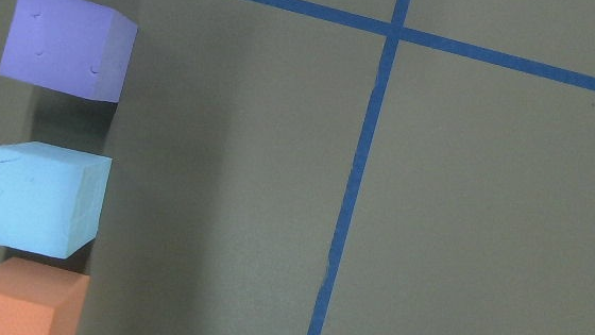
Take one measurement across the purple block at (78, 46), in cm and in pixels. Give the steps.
Actual span ≈ 8.0 cm
Edges: (9, 28), (128, 60)
Span in the image = sqrt((128 - 9)^2 + (60 - 28)^2) = 123 px
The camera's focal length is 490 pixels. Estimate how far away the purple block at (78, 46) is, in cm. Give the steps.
Distance = focal length * actual span / span in the image = 490 * 8.0 / 123 = 31.9 cm
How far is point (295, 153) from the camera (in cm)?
37.8
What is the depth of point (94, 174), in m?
0.341
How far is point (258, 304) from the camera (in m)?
0.382
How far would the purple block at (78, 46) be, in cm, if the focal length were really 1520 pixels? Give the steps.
Distance = focal length * actual span / span in the image = 1520 * 8.0 / 123 = 98.9 cm
